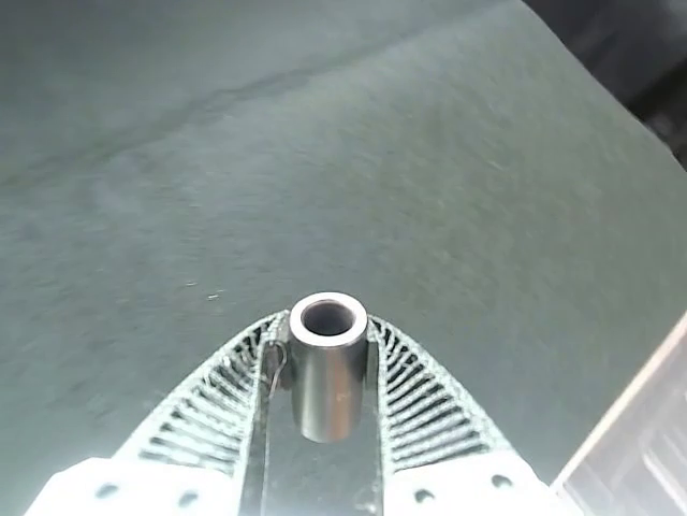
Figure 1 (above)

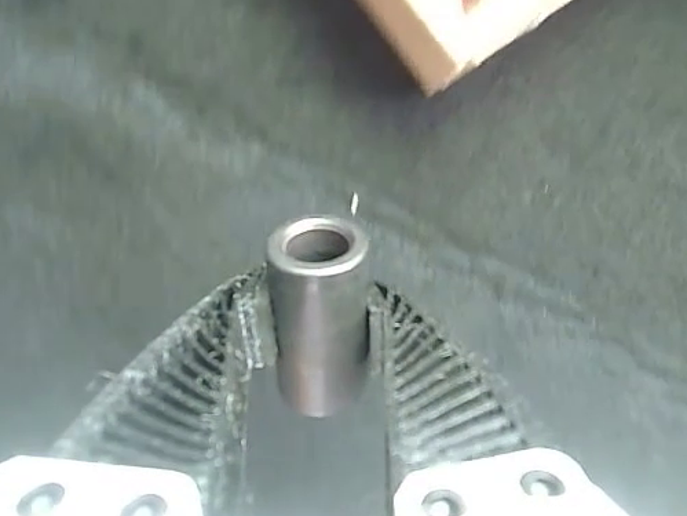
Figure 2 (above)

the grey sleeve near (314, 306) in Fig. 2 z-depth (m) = 0.115
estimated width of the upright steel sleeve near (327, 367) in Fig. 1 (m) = 0.021
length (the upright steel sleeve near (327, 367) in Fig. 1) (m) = 0.044
